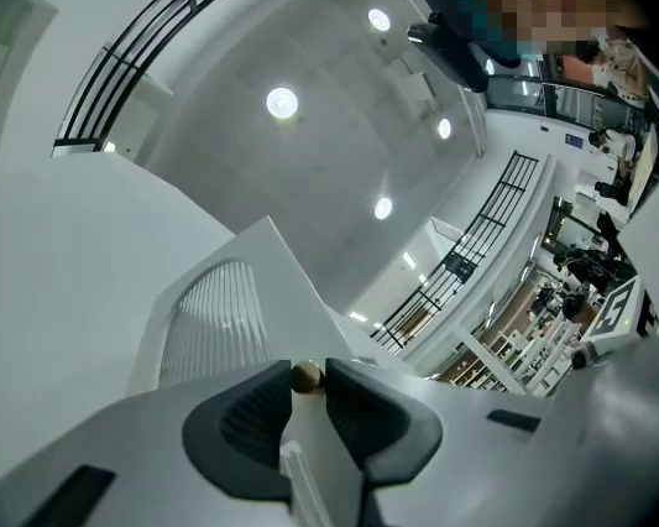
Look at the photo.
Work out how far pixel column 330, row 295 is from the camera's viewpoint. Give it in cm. 599.3 cm
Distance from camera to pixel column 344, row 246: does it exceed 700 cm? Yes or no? no
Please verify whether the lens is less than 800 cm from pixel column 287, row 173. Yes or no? yes
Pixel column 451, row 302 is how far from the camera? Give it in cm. 397.3 cm
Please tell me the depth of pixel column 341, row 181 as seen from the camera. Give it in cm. 435.1 cm
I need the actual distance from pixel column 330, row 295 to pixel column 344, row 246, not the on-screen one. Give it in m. 1.665 m
